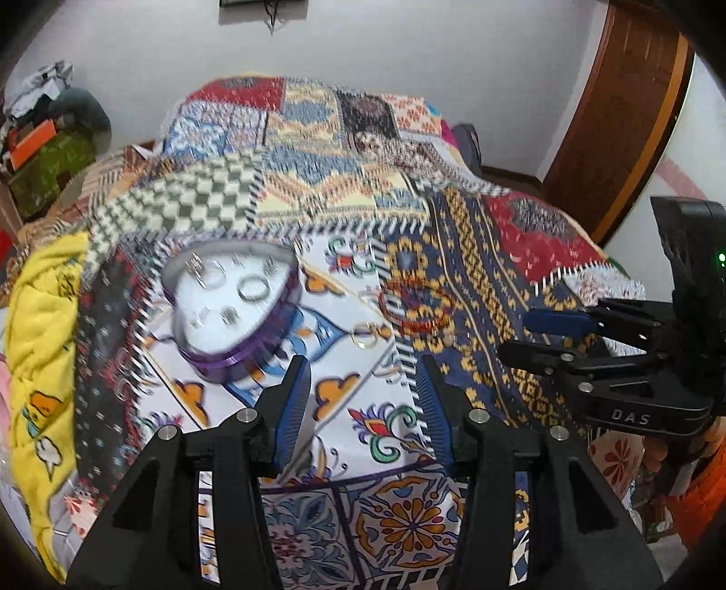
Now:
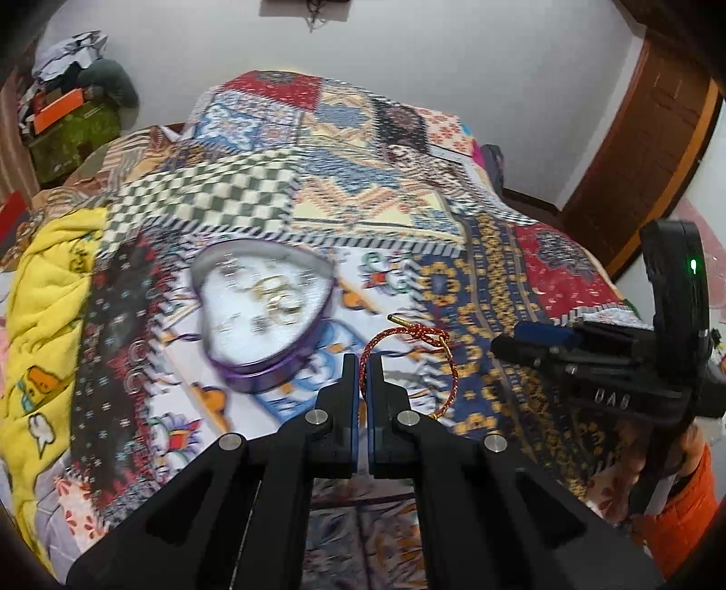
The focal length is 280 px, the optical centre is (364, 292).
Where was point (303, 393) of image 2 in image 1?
[274, 378]
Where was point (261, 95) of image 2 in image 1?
[225, 103]
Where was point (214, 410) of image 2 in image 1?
[192, 404]
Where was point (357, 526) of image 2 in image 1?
[336, 508]
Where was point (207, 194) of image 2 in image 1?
[175, 204]
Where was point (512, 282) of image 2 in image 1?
[485, 252]
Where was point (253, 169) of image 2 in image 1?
[218, 173]
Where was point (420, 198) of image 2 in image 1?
[384, 180]
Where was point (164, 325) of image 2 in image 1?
[145, 329]
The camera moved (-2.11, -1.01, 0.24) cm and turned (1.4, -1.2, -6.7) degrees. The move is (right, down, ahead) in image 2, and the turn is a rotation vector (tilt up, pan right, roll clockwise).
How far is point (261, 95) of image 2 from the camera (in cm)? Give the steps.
In image 1: (225, 103)
Lens distortion: too large to triangulate
Depth by eye ≈ 48.2 cm
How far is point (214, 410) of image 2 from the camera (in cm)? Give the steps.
In image 1: (192, 404)
Lens distortion: too large to triangulate
Depth by eye ≈ 13.5 cm
